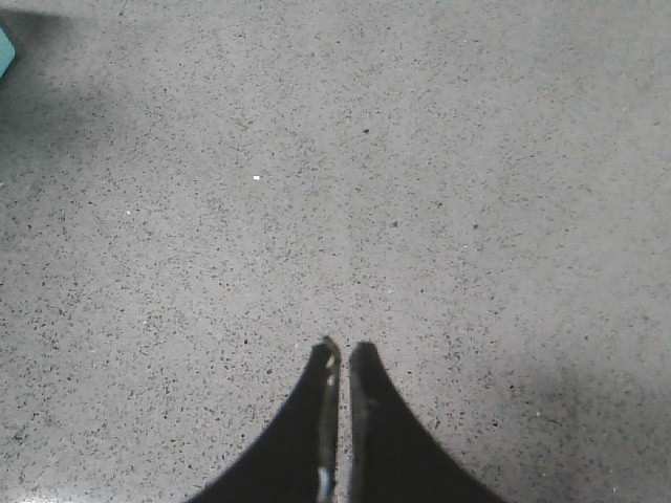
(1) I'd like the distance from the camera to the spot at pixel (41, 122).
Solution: 18.2 in
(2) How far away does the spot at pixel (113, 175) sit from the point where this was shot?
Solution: 16.9 in
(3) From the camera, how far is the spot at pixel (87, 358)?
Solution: 14.2 in
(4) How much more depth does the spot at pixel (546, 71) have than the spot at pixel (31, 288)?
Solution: 2.4 in
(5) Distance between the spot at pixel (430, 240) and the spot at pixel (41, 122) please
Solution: 14.1 in
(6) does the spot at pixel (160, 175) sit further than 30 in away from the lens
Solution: no
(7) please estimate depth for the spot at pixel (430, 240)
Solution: 15.1 in
